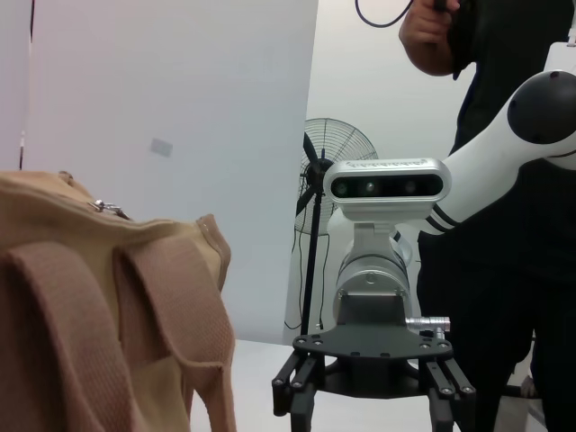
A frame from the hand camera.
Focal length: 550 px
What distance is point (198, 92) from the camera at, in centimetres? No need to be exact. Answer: 80 centimetres, roughly.
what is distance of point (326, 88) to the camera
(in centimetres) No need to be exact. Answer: 241 centimetres from the camera.
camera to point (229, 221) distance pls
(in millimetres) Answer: Maybe 823 millimetres.
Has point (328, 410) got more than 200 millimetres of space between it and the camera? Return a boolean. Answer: true
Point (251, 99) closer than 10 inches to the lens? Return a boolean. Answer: false
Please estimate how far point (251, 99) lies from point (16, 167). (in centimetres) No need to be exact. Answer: Estimated: 35 centimetres.
